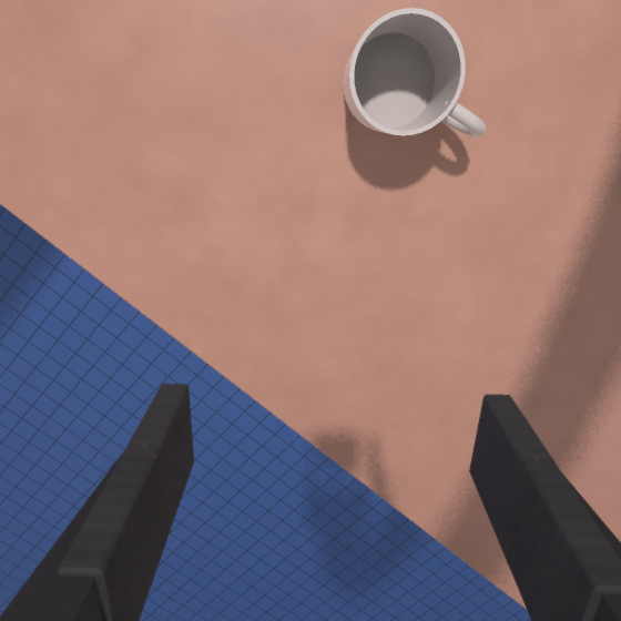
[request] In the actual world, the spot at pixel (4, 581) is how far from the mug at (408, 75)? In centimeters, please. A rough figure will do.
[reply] 177 centimeters
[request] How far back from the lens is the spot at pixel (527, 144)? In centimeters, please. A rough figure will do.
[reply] 41 centimeters
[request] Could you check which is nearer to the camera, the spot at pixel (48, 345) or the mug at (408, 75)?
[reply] the mug at (408, 75)
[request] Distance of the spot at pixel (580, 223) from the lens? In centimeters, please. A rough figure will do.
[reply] 43 centimeters
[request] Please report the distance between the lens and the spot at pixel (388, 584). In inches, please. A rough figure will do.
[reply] 58 inches
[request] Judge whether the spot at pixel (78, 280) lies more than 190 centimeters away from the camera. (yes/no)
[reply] no
